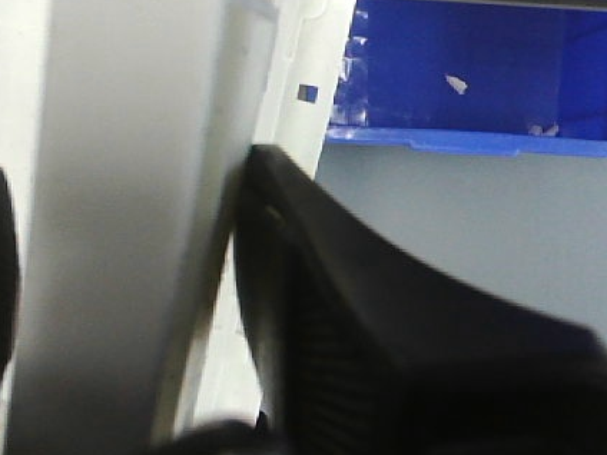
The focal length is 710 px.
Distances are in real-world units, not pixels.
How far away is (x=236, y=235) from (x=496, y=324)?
6.2 centimetres

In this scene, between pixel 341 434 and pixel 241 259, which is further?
pixel 241 259

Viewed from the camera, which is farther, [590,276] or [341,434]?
[590,276]

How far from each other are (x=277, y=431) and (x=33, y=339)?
35mm

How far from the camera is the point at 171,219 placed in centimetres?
9.4

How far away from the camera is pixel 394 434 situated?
60 mm

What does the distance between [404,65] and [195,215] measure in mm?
916

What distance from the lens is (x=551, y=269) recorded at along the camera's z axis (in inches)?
43.75

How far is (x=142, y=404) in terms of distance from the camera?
97 millimetres

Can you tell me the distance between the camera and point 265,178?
0.357ft

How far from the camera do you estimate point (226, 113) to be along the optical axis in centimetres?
9.8

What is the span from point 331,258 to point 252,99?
36 mm

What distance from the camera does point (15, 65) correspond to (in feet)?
1.017

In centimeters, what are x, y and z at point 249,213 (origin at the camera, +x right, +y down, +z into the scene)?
(-0.9, -0.2, 11.3)

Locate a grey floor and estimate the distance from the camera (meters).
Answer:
[541, 239], 1.111 meters

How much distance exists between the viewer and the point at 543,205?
1107mm

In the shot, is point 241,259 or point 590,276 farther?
point 590,276

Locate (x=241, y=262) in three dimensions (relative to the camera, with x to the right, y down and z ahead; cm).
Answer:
(-1.1, 0.6, 12.1)

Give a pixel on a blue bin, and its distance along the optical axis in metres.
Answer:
[481, 70], 0.971 metres
